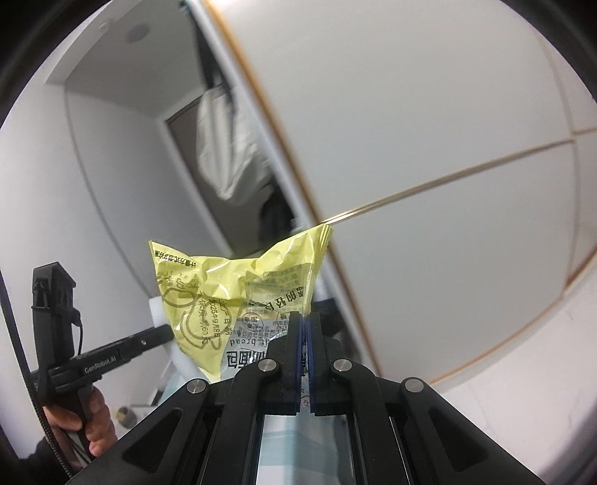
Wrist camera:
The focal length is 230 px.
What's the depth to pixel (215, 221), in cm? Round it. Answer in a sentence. The camera is separated from pixel (215, 221) by 247 centimeters.
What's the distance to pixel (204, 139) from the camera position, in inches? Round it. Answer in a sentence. The camera is separated from pixel (204, 139) by 19 inches.
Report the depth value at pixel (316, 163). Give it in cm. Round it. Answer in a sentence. The distance between the lens and pixel (316, 163) is 29 centimeters.
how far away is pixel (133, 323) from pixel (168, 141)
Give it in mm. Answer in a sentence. The straight-line distance between pixel (168, 141) and pixel (133, 323) is 2014 millimeters.
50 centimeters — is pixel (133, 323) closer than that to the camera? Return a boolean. False
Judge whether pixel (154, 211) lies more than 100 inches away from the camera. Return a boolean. False
